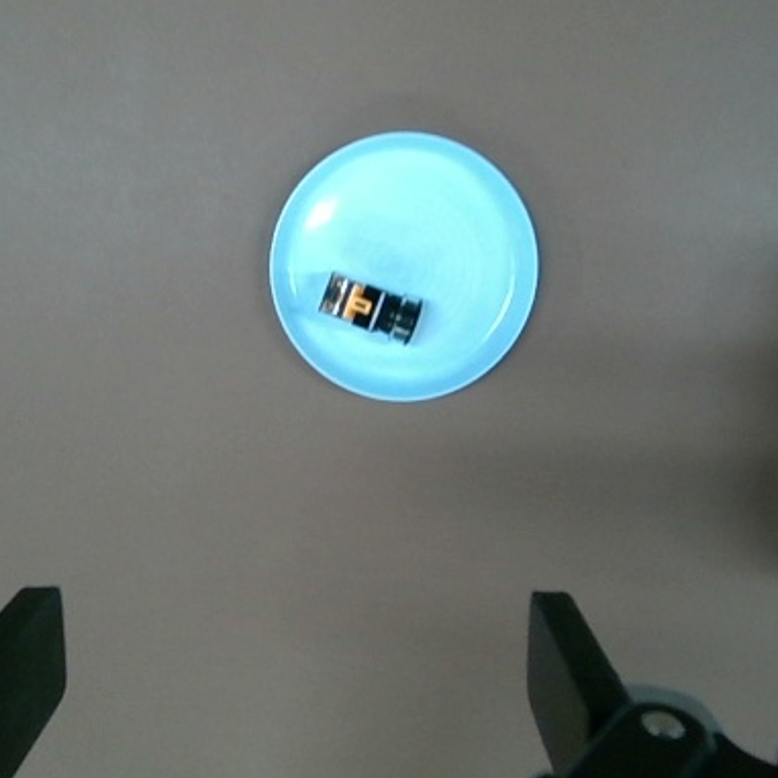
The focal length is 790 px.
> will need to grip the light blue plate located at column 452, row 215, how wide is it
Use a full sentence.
The light blue plate located at column 452, row 215 is approximately 19 cm in width.
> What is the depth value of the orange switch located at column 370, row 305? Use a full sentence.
The orange switch located at column 370, row 305 has a depth from the camera of 54 cm.
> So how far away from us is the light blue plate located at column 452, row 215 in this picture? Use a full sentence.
The z-distance from the camera to the light blue plate located at column 452, row 215 is 56 cm.
